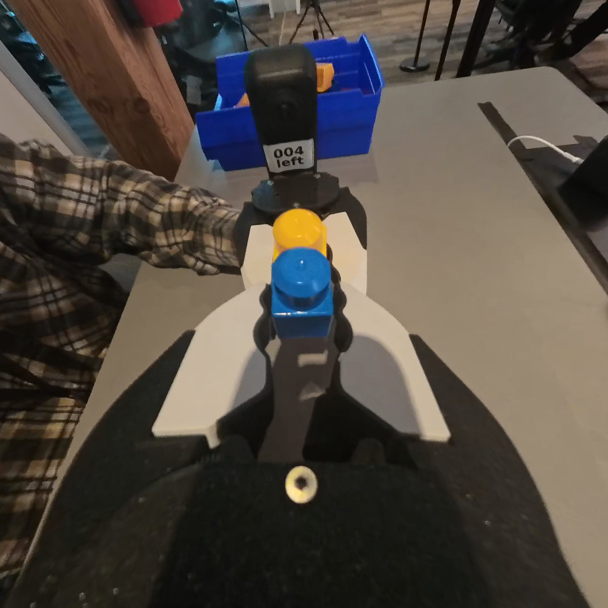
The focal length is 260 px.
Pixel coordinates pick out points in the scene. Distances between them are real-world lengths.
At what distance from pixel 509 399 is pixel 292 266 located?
262mm

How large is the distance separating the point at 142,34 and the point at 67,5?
0.136 m

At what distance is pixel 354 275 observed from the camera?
0.540 feet

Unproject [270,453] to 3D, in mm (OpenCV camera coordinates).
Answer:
(-32, 142, 246)

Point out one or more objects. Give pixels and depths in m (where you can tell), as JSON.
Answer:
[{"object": "orange block", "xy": [298, 234], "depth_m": 0.134}, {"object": "blue plastic single-stud mega block", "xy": [300, 306], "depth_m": 0.123}, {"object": "wooden post", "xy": [104, 78], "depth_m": 0.567}, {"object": "plaid flannel sleeve", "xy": [111, 223], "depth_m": 0.343}, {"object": "blue plastic bin", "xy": [345, 129], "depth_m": 0.417}, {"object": "white cable", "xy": [565, 154]}]

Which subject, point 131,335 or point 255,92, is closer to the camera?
point 255,92

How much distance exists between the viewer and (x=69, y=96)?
2.705m

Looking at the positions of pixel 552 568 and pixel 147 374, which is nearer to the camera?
pixel 552 568

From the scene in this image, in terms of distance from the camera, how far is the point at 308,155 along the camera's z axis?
0.694ft

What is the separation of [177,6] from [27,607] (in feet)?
2.806

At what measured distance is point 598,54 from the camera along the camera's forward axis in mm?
2016

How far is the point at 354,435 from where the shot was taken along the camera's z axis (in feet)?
0.236

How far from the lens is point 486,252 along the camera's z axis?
33.1 cm

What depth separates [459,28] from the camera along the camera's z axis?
100.77 inches

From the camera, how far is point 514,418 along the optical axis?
23.8cm

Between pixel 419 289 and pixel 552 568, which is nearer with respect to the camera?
pixel 552 568

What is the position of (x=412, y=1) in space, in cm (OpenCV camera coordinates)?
(129.8, -360.4, 311.2)

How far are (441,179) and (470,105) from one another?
0.233 m
